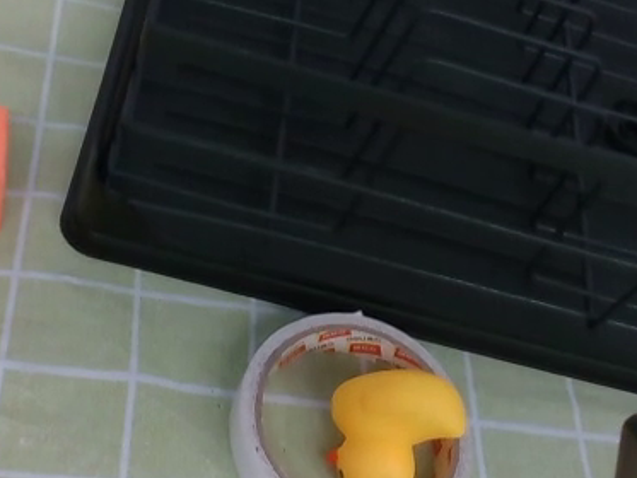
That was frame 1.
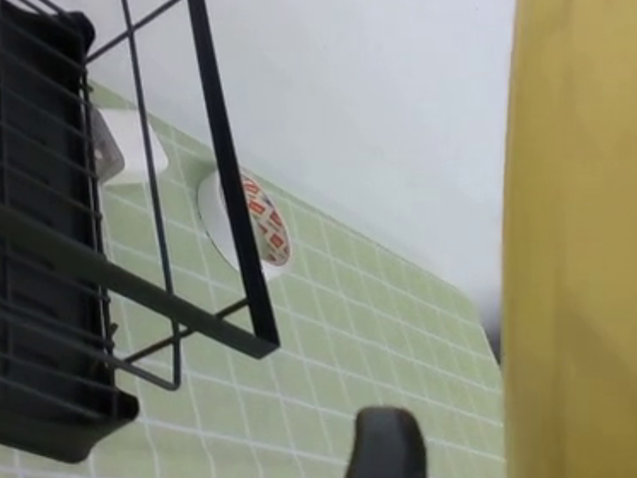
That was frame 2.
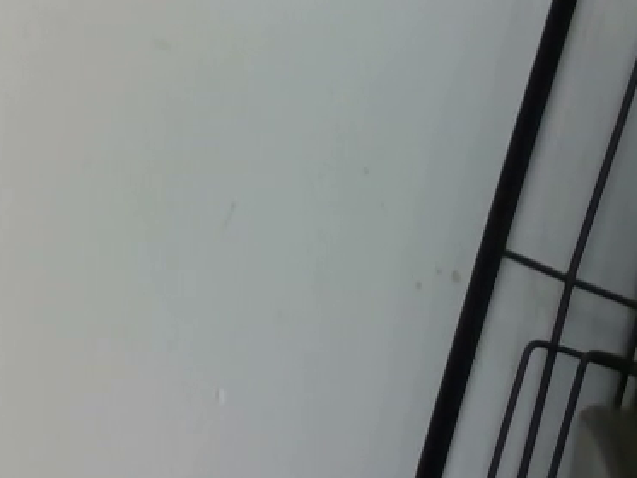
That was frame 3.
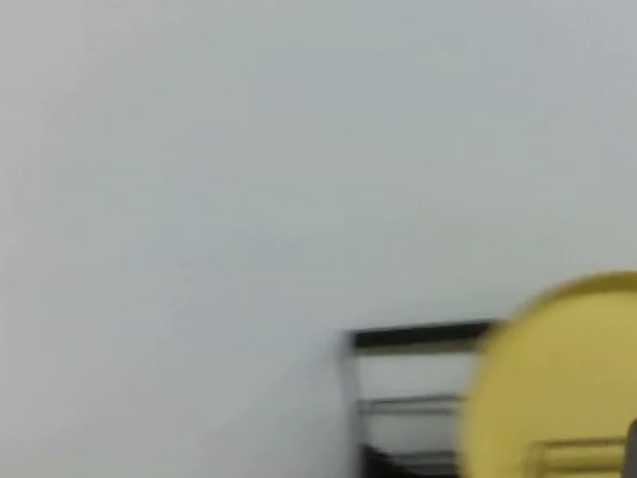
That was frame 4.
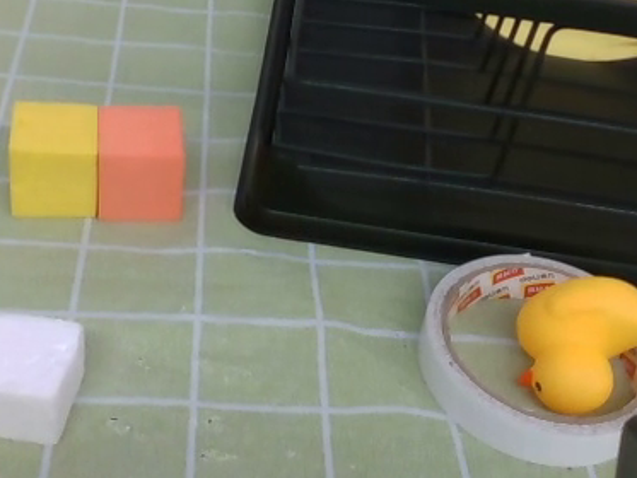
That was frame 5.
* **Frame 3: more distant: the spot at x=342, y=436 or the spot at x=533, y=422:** The spot at x=533, y=422.
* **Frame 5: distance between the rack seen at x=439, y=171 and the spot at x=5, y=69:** 245 millimetres.
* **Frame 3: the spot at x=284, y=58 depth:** 413 millimetres.
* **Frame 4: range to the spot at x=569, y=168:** 690 millimetres.
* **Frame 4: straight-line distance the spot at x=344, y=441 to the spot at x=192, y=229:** 194 millimetres.
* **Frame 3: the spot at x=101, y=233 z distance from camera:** 375 millimetres.
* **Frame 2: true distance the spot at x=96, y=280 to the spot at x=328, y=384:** 409 millimetres.
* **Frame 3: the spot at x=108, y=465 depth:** 380 millimetres.
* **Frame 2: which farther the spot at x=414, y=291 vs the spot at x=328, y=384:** The spot at x=414, y=291.
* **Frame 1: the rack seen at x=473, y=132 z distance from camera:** 356 millimetres.
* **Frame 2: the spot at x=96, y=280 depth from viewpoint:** 417 millimetres.
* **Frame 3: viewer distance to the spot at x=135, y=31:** 379 millimetres.
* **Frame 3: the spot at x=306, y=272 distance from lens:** 421 millimetres.
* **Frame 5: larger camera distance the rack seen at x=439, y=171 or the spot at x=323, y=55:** The spot at x=323, y=55.
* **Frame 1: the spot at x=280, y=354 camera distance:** 421 millimetres.
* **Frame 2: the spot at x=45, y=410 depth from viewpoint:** 499 millimetres.
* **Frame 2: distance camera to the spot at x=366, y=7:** 783 millimetres.
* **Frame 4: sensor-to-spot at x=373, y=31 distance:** 650 millimetres.
